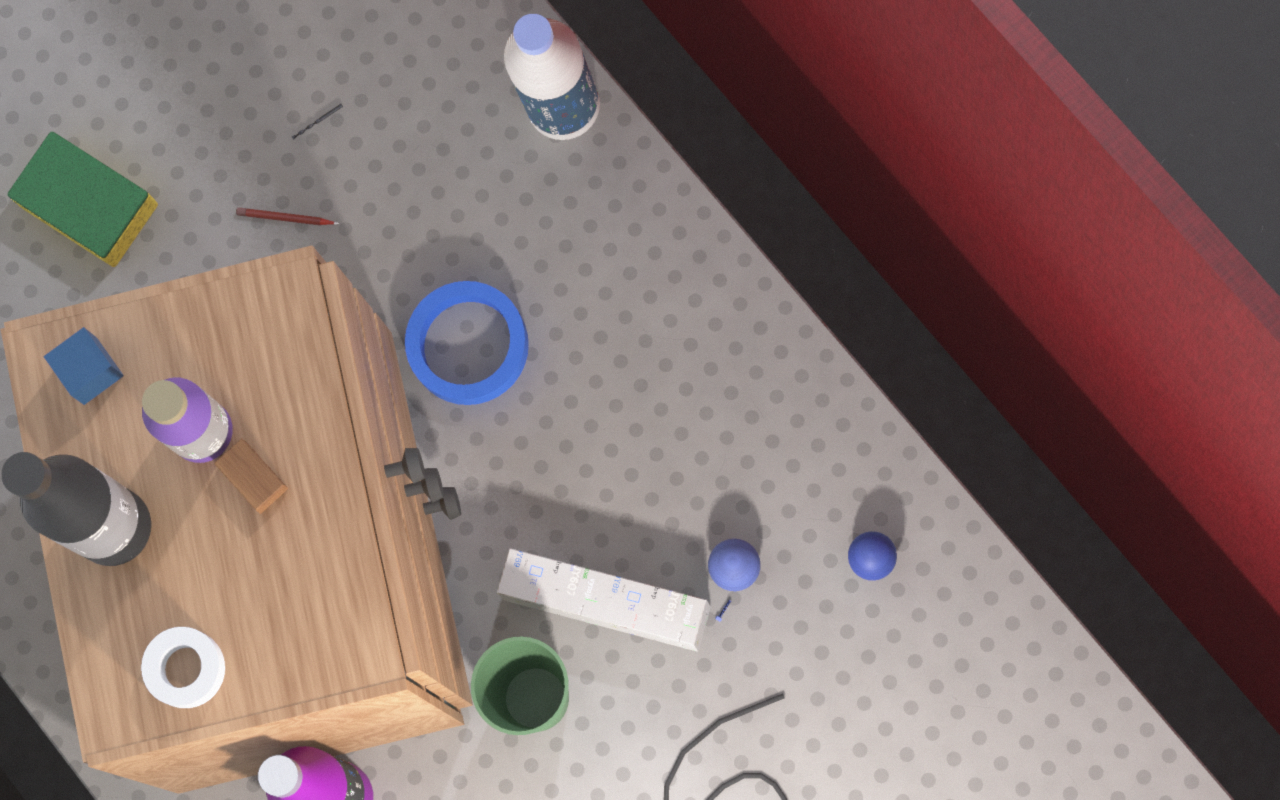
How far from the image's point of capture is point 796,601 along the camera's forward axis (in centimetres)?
257.7

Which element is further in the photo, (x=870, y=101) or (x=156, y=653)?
(x=870, y=101)

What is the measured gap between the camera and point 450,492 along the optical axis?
2562 mm

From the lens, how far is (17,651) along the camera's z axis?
2.633m

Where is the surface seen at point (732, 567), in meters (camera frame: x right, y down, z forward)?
(0.075, 0.135, 2.545)

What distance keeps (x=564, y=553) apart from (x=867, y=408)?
27.7 centimetres

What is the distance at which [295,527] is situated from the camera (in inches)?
92.42

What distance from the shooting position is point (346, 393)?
7.790 feet

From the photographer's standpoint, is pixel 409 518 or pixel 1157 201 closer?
pixel 1157 201

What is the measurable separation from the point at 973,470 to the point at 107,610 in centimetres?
113.2

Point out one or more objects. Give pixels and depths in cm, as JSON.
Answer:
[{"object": "bottle", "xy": [186, 419], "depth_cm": 227.1}]

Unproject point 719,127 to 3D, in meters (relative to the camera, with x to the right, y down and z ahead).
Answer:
(0.083, -0.285, 3.304)

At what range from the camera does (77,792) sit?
3233 millimetres

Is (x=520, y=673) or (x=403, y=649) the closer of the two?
(x=403, y=649)

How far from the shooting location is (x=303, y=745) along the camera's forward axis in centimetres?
248.3

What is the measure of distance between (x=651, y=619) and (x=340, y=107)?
52.5cm

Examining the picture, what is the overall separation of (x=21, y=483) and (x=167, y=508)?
23.6 centimetres

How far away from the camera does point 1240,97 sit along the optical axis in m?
3.255
